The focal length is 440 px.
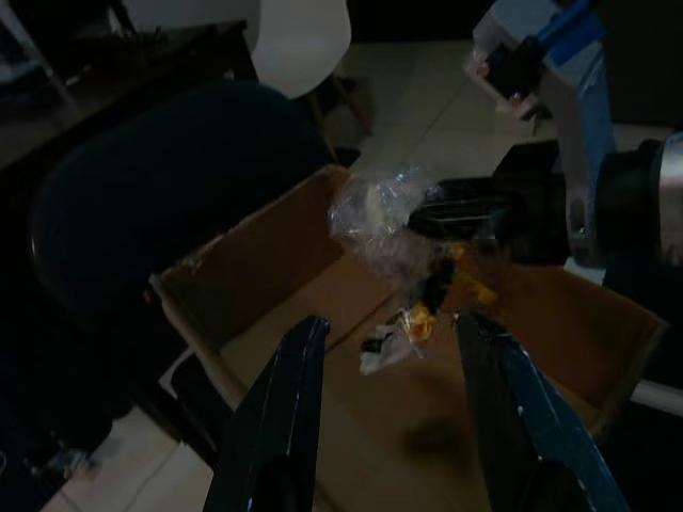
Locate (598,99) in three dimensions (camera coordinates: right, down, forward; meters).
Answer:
(0.106, -0.065, 0.186)

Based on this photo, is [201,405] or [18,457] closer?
[201,405]

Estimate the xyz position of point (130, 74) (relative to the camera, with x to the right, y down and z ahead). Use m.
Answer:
(-0.420, -0.349, 0.846)

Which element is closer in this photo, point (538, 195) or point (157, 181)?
point (538, 195)

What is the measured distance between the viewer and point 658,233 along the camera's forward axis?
19.1cm

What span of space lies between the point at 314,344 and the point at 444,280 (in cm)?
18.8

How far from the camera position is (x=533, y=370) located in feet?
0.260

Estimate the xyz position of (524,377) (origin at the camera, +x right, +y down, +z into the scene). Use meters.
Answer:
(0.032, 0.022, 0.078)

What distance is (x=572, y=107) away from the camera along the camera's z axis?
175 mm

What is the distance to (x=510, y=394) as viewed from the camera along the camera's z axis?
76mm

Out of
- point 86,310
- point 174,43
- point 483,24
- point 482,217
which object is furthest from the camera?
point 174,43

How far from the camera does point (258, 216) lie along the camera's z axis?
0.607 metres

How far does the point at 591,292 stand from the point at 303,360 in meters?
0.395

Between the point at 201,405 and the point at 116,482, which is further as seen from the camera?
the point at 116,482

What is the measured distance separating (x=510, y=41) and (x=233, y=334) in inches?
22.56

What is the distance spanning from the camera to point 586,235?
8.00 inches

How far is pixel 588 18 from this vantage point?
0.153 m

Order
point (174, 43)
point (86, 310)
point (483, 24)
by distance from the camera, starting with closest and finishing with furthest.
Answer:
point (483, 24) → point (86, 310) → point (174, 43)

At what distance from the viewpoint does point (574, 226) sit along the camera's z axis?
0.680 ft

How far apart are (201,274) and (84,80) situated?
0.594 meters

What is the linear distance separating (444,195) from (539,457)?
0.195 m

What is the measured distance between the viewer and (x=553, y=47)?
160 millimetres

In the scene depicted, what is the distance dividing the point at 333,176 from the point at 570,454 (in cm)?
61.5
